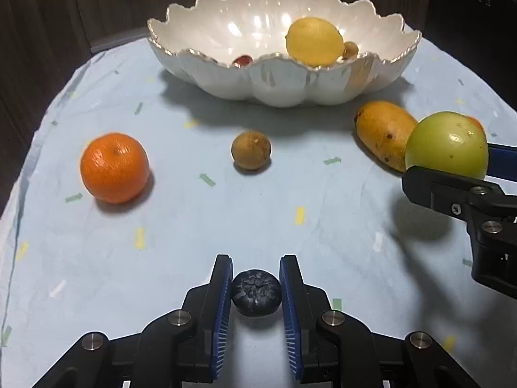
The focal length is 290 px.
how wide would u say the small brown round fruit seen at x=252, y=147 is
(A) 11.4cm
(B) 2.6cm
(C) 5.5cm
(D) 23.6cm
B
Estimate, in the real 3D scene, the distance from the small brown round fruit seen at x=252, y=147 to the bumpy lemon seen at x=312, y=39.
(A) 15.2cm
(B) 30.3cm
(C) 60.1cm
A
I'm trying to figure out if the shiny white bowl or the small brown round fruit seen at x=252, y=147 is closer to the camera. Which?
(A) the small brown round fruit
(B) the shiny white bowl
A
